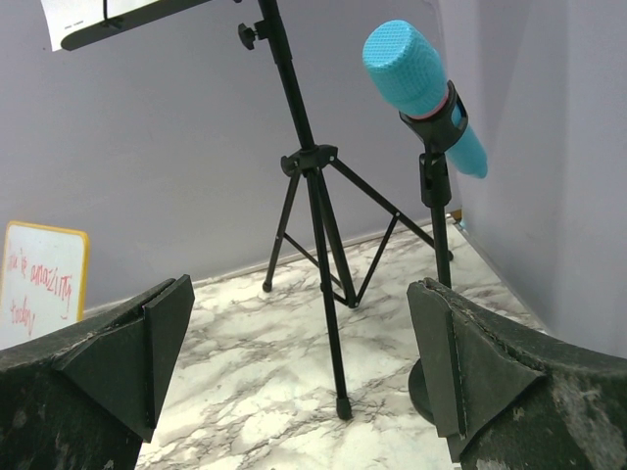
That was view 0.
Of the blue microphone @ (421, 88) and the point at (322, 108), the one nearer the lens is the blue microphone @ (421, 88).
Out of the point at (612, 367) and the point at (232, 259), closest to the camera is the point at (612, 367).
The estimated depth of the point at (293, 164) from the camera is 19.1 inches.
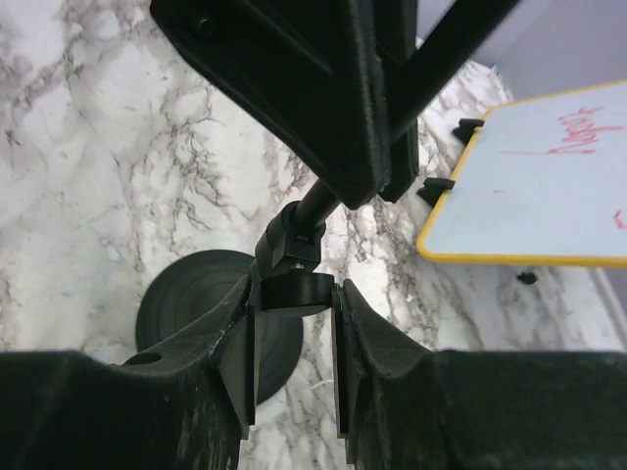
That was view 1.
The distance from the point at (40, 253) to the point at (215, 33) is 8.1 inches.
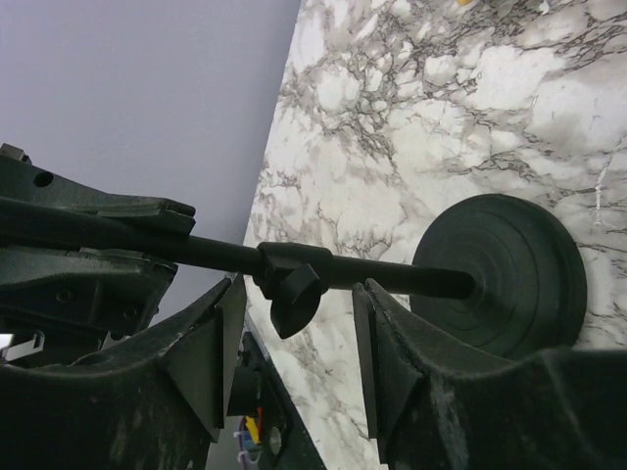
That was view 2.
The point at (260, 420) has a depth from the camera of 19.5 inches.
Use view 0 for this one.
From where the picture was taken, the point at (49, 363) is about 2.8 inches away.
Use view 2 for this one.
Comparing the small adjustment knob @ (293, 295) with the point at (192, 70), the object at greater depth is the point at (192, 70).
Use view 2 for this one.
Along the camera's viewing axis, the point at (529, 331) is 7.4 inches out.
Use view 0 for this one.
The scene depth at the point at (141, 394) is 4.2 inches.
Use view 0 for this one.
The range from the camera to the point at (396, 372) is 19.9 inches.
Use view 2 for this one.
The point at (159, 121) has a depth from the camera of 24.4 inches.
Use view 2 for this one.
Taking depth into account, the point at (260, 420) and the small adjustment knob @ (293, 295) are 16.6 inches apart.
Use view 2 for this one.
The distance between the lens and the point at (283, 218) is 21.2 inches.
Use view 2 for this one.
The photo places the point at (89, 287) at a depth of 6.9 inches.
